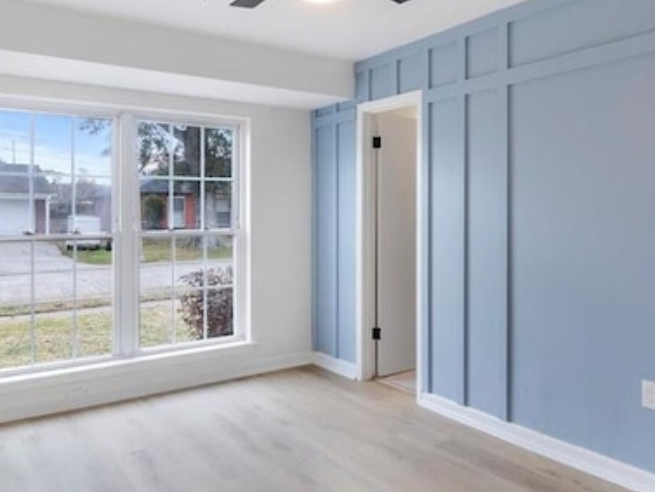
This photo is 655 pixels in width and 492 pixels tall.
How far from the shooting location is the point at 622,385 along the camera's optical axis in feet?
9.07

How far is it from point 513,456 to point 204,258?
2782 millimetres

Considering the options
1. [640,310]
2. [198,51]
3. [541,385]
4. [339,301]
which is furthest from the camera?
[339,301]

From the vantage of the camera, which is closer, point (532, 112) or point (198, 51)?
point (532, 112)

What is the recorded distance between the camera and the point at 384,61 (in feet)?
13.7

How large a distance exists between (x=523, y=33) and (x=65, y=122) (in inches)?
124

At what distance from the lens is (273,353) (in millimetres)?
4997

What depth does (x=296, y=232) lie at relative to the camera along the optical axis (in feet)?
16.7

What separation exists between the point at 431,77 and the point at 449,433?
229 centimetres

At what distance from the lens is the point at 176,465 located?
318cm

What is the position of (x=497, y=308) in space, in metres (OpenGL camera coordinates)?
(1.02, -0.37, -3.39)

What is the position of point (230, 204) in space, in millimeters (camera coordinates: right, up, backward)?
(-802, 356, -4861)

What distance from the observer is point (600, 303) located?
9.33ft

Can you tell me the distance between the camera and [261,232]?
4.89 metres

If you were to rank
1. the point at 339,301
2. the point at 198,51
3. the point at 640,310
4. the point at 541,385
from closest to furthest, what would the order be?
1. the point at 640,310
2. the point at 541,385
3. the point at 198,51
4. the point at 339,301

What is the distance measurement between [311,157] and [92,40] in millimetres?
2104

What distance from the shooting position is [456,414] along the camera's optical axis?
3702 mm

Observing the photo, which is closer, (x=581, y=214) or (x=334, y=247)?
(x=581, y=214)

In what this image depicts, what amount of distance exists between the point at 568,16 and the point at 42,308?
382 centimetres

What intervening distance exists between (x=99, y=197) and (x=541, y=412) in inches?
131

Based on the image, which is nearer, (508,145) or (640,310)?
(640,310)

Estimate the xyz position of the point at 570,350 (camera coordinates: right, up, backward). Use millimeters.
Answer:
(1293, -549, -2999)

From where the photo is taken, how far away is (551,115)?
3035 mm
